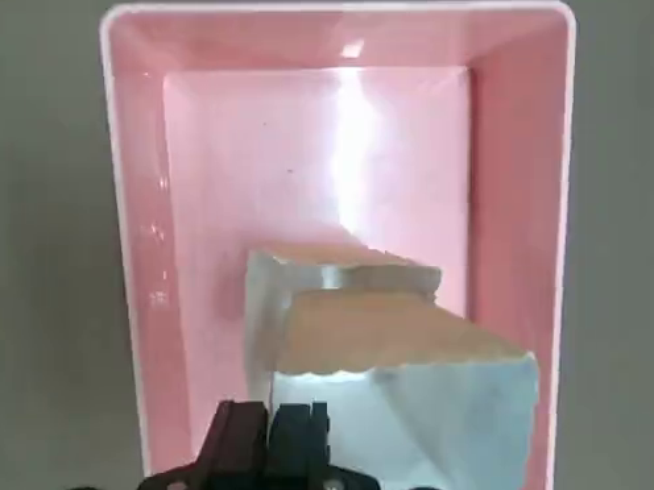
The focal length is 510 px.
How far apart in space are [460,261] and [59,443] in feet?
1.075

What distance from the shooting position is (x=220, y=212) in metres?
0.358

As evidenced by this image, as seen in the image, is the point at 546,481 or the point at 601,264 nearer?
the point at 546,481

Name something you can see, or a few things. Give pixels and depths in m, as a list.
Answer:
- pink tray (137, 215): 0.277 m

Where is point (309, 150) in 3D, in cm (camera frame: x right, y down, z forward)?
(-1.3, -6.6, 36.1)

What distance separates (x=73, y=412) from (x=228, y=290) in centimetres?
14.7

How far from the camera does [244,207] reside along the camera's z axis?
0.360 m

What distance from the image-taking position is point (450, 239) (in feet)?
1.253

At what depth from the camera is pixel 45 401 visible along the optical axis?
356 mm

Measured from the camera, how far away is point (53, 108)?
1.100 feet

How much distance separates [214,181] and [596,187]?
11.17 inches

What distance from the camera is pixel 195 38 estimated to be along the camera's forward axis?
0.286 m

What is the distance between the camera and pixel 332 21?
0.890 feet

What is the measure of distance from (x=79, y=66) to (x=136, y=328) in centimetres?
18.8

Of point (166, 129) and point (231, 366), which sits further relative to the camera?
point (231, 366)

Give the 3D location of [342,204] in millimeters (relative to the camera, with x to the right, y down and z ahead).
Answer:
(11, -28, 368)

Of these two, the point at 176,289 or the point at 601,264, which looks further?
the point at 601,264

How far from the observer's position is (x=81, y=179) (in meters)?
0.343
